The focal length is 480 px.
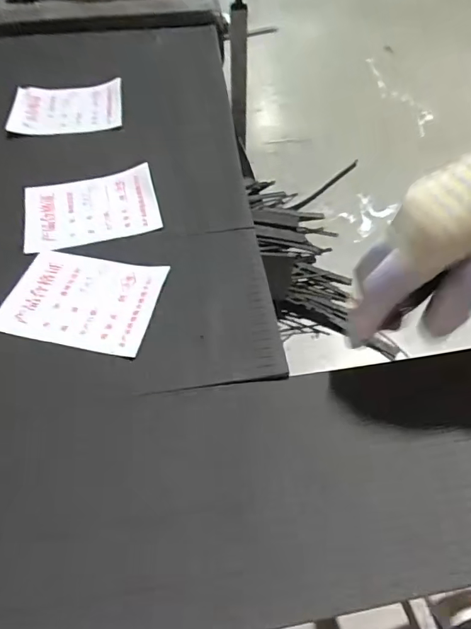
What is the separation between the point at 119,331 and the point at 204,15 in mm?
442

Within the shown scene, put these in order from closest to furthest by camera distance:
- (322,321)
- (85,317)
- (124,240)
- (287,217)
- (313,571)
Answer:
(313,571) → (85,317) → (124,240) → (322,321) → (287,217)

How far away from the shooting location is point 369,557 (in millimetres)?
244

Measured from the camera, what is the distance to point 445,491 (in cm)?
26.3

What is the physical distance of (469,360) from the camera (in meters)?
0.313

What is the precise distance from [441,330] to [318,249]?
4.525 ft

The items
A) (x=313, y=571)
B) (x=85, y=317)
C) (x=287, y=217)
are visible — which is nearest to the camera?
(x=313, y=571)

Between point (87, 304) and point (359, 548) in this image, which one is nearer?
point (359, 548)

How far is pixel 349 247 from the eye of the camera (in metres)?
1.632

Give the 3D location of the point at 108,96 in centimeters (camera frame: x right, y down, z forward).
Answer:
(-12.6, -21.8, 48.4)

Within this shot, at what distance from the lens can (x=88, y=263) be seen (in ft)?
1.180

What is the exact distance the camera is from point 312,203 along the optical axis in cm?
176.0

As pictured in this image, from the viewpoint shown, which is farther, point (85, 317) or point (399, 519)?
point (85, 317)

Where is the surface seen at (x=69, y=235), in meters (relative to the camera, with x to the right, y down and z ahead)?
(-0.130, -0.062, 0.380)

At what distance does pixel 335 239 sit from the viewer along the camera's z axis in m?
1.669

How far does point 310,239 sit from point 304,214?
0.131 metres

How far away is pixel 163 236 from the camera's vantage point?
37.4cm

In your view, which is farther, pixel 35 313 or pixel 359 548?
pixel 35 313

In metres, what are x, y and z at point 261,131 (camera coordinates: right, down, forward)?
(0.113, -0.807, 2.116)

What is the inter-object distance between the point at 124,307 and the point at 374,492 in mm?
201

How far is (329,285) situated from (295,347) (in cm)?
23.9

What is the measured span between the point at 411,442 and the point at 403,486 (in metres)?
0.027

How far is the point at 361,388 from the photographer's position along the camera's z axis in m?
0.301
